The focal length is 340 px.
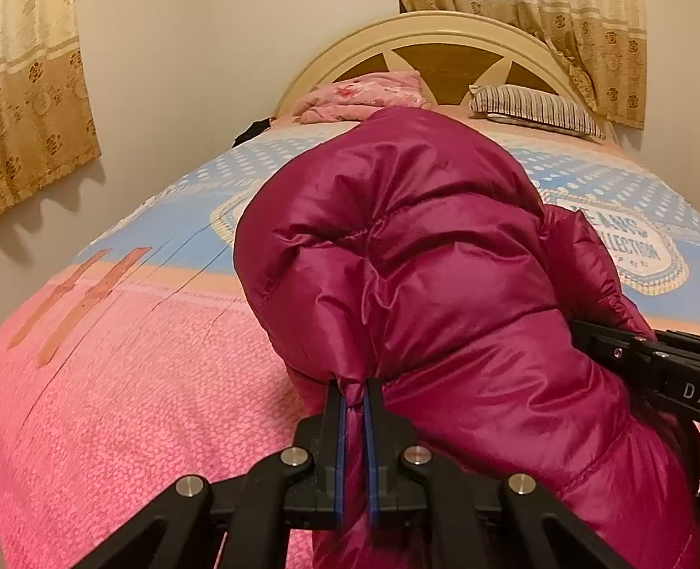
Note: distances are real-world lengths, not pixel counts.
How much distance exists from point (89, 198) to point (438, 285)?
5.515ft

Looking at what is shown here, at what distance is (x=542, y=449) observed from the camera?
8.0 centimetres

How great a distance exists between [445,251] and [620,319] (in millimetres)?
109

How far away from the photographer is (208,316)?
361mm

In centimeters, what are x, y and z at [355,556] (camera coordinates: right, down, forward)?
(0.2, 8.4, 8.0)

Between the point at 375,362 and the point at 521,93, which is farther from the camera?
the point at 521,93

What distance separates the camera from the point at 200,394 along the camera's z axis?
0.273 metres

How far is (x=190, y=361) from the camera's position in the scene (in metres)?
0.307

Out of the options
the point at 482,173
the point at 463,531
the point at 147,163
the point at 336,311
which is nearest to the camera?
the point at 463,531

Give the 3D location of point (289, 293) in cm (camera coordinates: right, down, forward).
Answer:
(-2.3, 0.3, 12.7)

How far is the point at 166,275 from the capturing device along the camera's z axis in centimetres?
43.7

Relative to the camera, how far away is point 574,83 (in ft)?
4.072

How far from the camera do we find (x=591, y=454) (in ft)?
0.245

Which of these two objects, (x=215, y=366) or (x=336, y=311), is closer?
(x=336, y=311)

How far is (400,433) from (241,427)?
0.206 metres

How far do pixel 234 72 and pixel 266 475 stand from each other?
2287mm

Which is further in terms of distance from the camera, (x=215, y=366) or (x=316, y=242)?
(x=215, y=366)

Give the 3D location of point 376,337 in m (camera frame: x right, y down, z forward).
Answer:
(0.010, 0.019, 0.120)

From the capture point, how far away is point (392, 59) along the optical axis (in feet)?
4.889

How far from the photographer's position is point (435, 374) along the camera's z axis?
0.366ft

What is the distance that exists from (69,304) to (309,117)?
3.922ft

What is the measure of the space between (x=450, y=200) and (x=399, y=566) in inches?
5.23

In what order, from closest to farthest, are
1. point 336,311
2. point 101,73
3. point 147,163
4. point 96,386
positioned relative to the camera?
point 336,311
point 96,386
point 101,73
point 147,163
